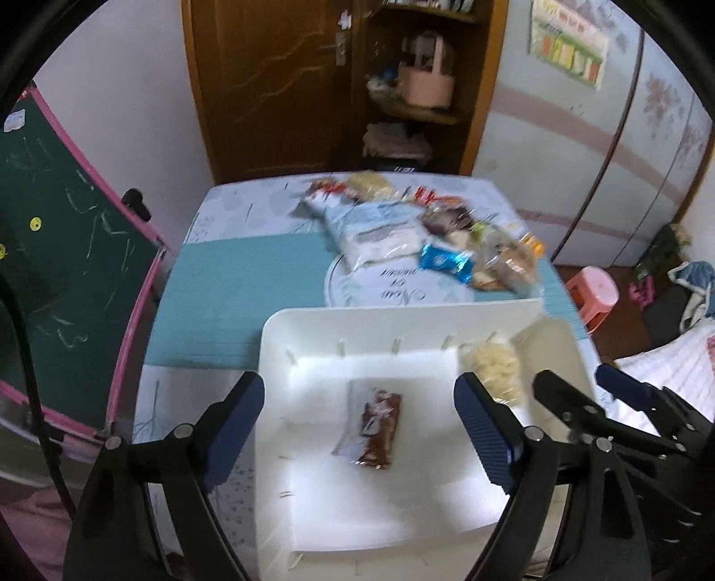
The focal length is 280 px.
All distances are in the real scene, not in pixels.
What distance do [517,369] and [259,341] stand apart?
30.5 centimetres

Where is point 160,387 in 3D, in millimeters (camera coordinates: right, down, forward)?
(-242, 104, 265)

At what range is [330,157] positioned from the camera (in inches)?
56.47

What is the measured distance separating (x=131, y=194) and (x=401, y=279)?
0.656 meters

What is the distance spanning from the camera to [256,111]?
44.90 inches

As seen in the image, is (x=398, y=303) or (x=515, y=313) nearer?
(x=515, y=313)

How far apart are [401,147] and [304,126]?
0.587 metres

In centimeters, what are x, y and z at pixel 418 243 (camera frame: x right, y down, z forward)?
(9.2, -8.7, 38.9)

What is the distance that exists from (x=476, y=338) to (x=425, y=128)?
1.202m

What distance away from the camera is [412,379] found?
0.944 feet

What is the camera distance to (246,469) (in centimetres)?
22.3

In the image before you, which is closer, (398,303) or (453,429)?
(453,429)

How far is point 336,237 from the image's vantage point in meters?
0.391

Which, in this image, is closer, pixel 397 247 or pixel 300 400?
pixel 300 400

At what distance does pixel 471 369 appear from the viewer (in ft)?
0.918

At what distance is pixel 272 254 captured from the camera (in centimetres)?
39.4

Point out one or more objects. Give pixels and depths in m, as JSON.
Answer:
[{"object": "table", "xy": [250, 277], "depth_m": 0.368}, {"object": "brown bar", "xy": [378, 427], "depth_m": 0.249}]

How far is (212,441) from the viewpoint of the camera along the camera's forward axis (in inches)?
2.66
